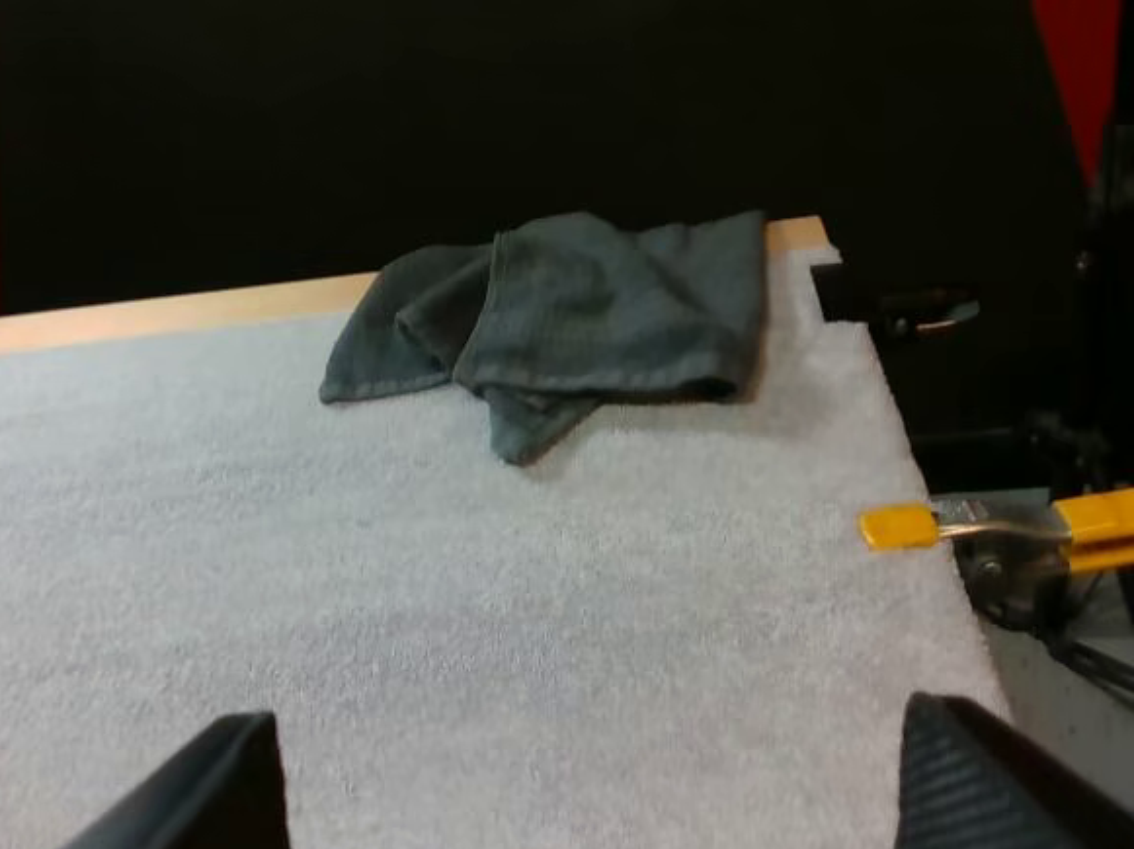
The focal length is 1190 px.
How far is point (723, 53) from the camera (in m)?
1.212
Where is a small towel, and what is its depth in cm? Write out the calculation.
Position in the image: (568, 317)
Endpoints: (321, 394), (764, 283)
Size in the image = √((764 - 321)² + (394 - 283)²) = 457 px
Actual size ≈ 28.3 cm
Depth = focal length × actual size / size in the image = 1190 × 28.3 / 457 = 73.7 cm
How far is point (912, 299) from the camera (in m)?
0.732
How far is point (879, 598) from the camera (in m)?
0.563
